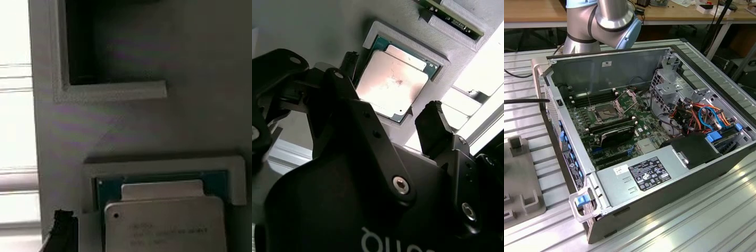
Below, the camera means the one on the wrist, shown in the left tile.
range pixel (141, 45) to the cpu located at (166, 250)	7.3 cm
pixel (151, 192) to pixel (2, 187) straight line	6.2 cm
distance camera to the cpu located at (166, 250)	16.0 cm
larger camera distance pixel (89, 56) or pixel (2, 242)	Pixel (2, 242)
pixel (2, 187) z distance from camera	18.3 cm
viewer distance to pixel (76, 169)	17.1 cm
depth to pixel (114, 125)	16.9 cm
